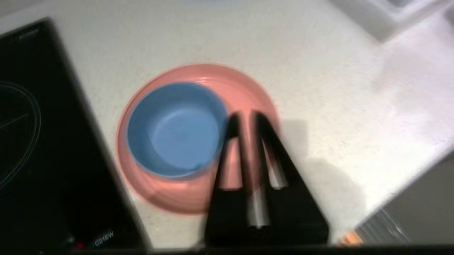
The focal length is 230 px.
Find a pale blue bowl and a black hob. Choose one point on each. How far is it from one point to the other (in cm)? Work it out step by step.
Pale blue bowl: pixel (175, 129), depth ~ 30.2 cm
Black hob: pixel (36, 141), depth ~ 30.4 cm
Gap in the image plane ~ 18.7 cm
Depth gap = 30.4 - 30.2 = 0.2 cm
Total distance = sqrt(gap in the image plane**2 + depth gap**2) = sqrt(18.7**2 + 0.2**2) = 18.7 cm
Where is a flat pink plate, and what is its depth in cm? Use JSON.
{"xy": [245, 92], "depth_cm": 32.7}
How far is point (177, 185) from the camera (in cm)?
27.8
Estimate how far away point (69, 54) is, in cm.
36.8
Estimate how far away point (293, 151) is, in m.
0.29
